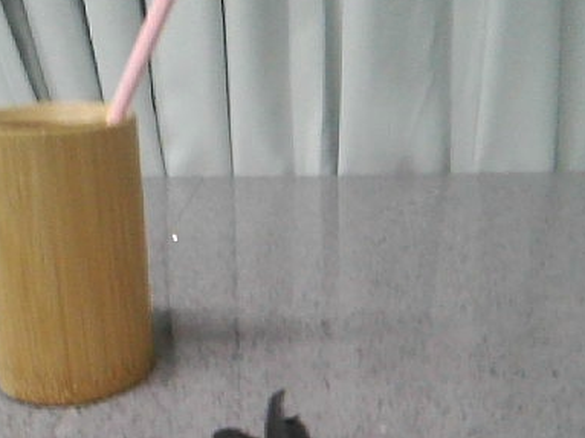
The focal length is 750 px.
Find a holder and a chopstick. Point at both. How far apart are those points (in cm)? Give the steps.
Holder: at (58, 254), depth ~ 33.3 cm
Chopstick: at (151, 20), depth ~ 32.2 cm
Difference in the image plane ~ 10.8 cm
Depth difference = 33.3 - 32.2 = 1.1 cm
Straight-line distance = sqrt(difference in the image plane**2 + depth difference**2) = sqrt(10.8**2 + 1.1**2) = 10.9 cm
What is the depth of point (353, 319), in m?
0.441
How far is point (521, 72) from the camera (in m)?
0.701
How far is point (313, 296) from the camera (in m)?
0.476
